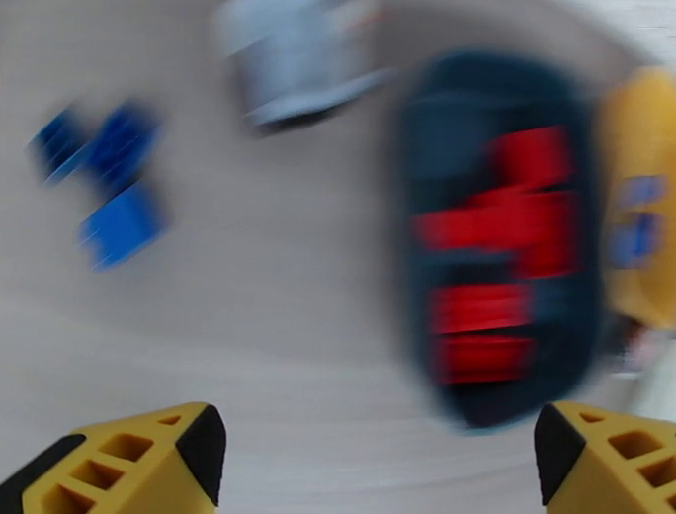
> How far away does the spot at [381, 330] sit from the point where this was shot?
0.283 m
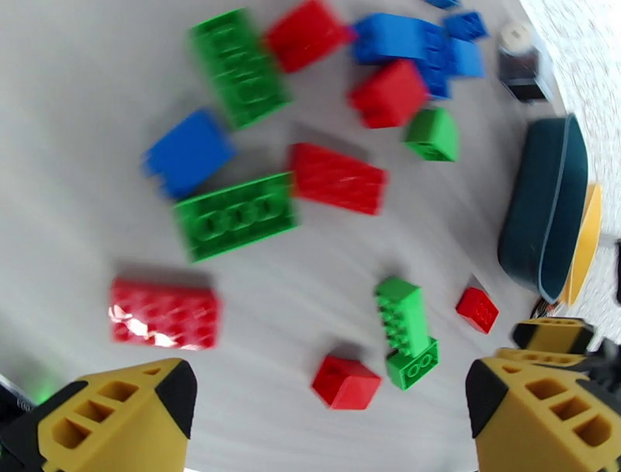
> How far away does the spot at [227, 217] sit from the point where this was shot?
0.168 m
